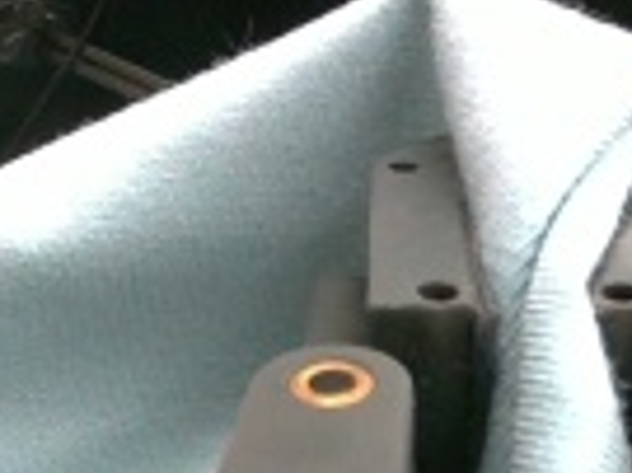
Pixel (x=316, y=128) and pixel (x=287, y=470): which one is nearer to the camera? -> Pixel (x=287, y=470)
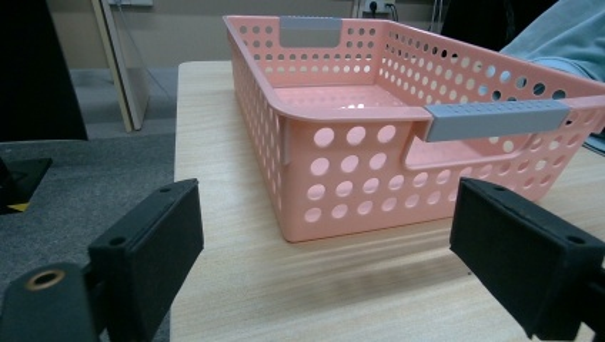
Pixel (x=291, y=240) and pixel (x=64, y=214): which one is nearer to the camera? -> Pixel (x=291, y=240)
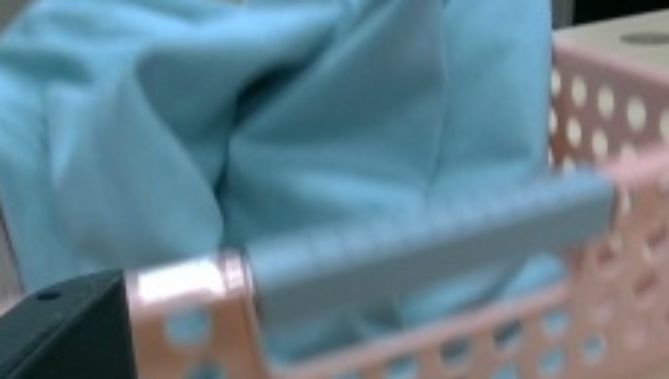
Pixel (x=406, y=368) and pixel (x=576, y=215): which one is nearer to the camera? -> Pixel (x=576, y=215)
